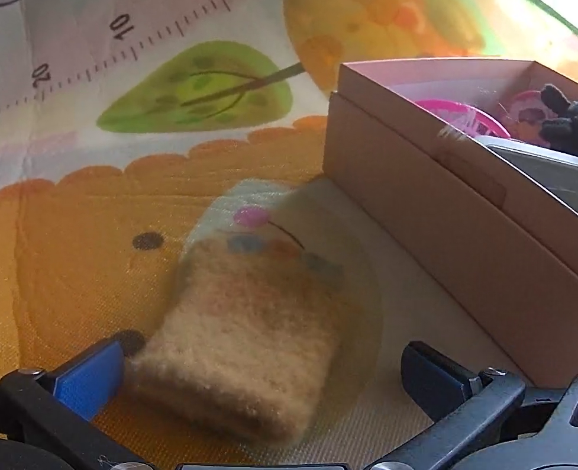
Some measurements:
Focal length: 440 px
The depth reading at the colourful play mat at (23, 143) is 29.8 centimeters.
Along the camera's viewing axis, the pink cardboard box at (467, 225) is 17.1 centimeters out.
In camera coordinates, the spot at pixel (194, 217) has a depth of 22.6 centimeters.
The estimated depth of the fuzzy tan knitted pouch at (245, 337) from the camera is 16.1 centimeters.
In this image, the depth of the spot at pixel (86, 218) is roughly 21.8 centimeters.
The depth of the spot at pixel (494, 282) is 16.4 centimeters.
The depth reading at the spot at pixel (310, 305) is 18.3 centimeters.
